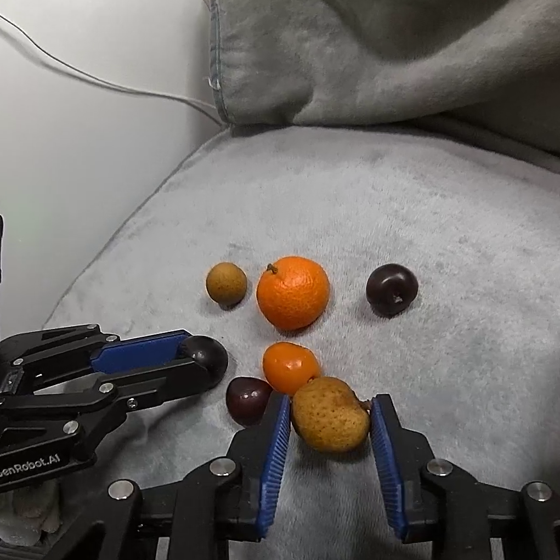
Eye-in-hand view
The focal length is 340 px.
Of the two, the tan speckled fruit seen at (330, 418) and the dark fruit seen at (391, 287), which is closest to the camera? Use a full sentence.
Of the tan speckled fruit seen at (330, 418) and the dark fruit seen at (391, 287), nearest the camera position is the tan speckled fruit.
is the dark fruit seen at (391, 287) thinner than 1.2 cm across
Nope
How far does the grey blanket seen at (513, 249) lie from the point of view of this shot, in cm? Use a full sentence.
From where the picture was taken, the grey blanket seen at (513, 249) is about 15.4 cm away.
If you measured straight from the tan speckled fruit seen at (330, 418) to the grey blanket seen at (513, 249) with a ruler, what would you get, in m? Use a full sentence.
Taking depth into account, the tan speckled fruit seen at (330, 418) and the grey blanket seen at (513, 249) are 0.126 m apart.
